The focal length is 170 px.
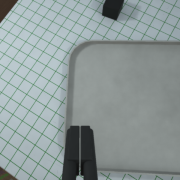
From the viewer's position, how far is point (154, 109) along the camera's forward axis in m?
0.312

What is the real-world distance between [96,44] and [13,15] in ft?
0.632

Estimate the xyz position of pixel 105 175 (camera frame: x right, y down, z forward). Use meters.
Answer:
(0.026, 0.142, 0.288)

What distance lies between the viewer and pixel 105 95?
0.317 metres

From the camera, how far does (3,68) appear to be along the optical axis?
33.3 cm

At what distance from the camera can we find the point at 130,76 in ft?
1.070

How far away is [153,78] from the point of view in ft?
1.067

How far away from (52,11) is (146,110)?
0.906 ft

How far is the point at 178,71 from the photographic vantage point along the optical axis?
0.328 m

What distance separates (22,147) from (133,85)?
230mm

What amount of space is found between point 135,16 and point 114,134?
242 millimetres

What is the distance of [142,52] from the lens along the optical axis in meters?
0.338

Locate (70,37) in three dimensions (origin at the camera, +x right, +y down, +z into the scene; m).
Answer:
(-0.040, -0.108, 0.349)

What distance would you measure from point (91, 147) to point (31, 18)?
33.5cm

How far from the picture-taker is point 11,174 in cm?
28.8

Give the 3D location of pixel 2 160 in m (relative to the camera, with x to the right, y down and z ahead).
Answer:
(-0.153, 0.124, 0.293)

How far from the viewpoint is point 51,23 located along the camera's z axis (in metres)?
0.357

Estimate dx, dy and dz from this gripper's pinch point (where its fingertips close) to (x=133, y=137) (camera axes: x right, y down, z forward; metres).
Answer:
(0.084, 0.046, 0.162)

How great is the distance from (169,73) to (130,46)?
0.089m
